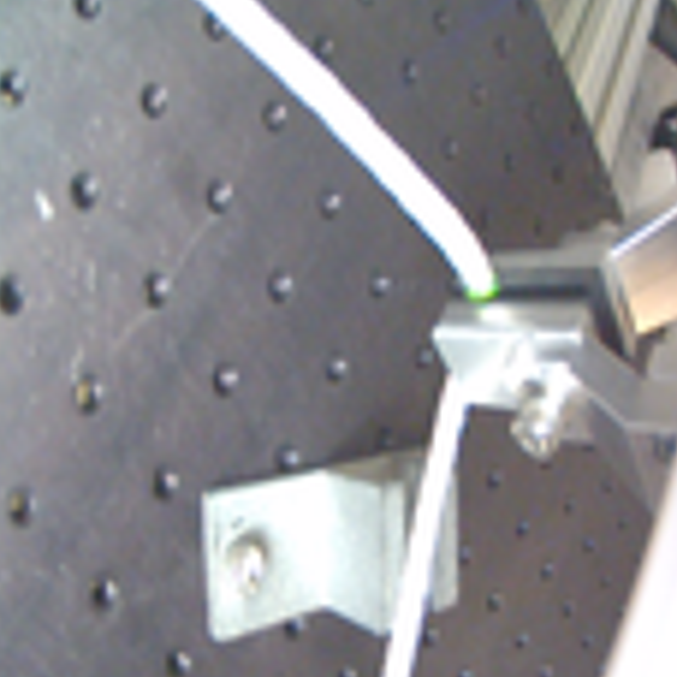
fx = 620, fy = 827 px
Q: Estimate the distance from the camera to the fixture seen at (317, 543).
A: 168 mm
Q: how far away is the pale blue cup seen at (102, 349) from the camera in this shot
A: No pale blue cup in view
